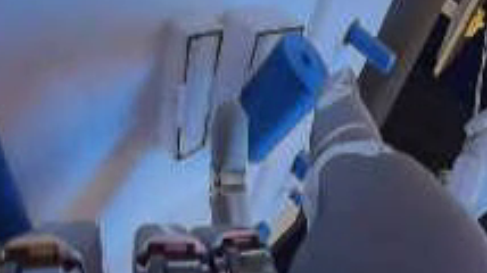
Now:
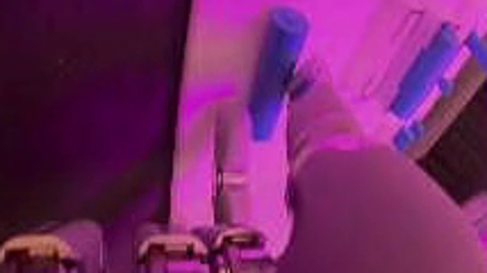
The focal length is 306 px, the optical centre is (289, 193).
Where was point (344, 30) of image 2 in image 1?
[110, 99]
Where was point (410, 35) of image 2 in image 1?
[217, 66]
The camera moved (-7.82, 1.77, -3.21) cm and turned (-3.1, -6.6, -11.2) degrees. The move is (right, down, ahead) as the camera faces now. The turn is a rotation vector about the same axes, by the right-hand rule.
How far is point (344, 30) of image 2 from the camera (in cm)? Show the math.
Same point in image 1: (110, 99)
Lens distortion: too large to triangulate
Estimated depth ≈ 14.3 cm
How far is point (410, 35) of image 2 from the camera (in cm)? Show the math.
Same point in image 1: (217, 66)
Lens distortion: too large to triangulate
Estimated depth ≈ 16.2 cm
